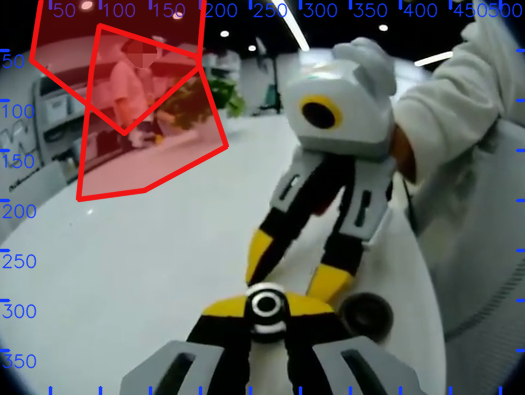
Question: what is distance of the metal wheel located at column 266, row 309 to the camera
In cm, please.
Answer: Maybe 11.3 centimetres.

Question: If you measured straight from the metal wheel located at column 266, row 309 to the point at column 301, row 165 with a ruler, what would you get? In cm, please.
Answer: Approximately 11.8 centimetres.

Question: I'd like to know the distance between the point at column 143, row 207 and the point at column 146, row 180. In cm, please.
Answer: 15.8 centimetres

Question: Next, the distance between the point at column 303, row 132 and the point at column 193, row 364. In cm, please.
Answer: My estimate is 15.0 centimetres.

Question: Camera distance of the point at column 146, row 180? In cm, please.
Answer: I'd say 41.9 centimetres.

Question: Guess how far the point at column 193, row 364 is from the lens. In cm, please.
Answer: Approximately 4.2 centimetres.

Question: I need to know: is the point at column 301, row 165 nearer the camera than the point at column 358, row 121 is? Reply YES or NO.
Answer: NO

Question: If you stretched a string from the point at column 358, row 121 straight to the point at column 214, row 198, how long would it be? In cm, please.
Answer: Approximately 24.7 centimetres.

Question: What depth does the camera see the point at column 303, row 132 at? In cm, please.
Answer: Estimated at 13.7 centimetres.

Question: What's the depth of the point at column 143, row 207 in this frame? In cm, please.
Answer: The depth is 29.5 centimetres.

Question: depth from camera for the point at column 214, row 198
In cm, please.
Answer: About 30.2 centimetres from the camera.

